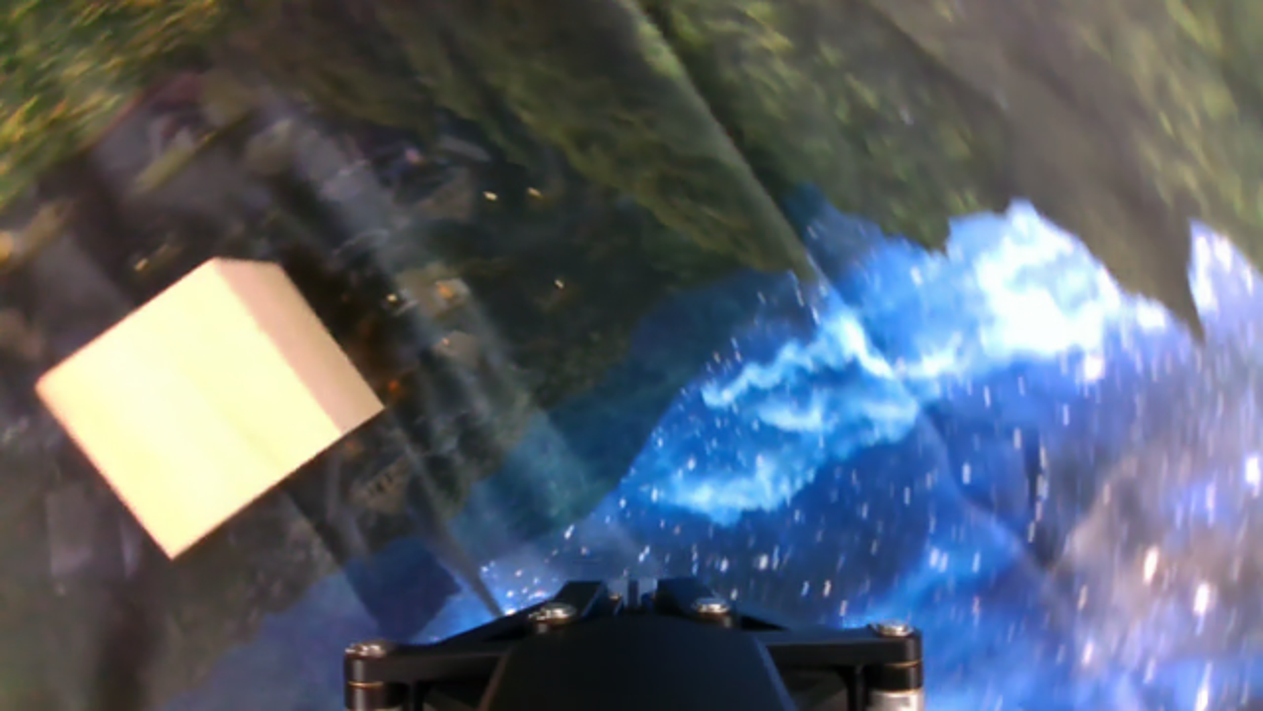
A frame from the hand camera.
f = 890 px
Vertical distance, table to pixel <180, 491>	56 millimetres
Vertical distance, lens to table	303 millimetres
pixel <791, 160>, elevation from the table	0 millimetres
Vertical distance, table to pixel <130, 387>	55 millimetres
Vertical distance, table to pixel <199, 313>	55 millimetres
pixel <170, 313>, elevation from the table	55 millimetres
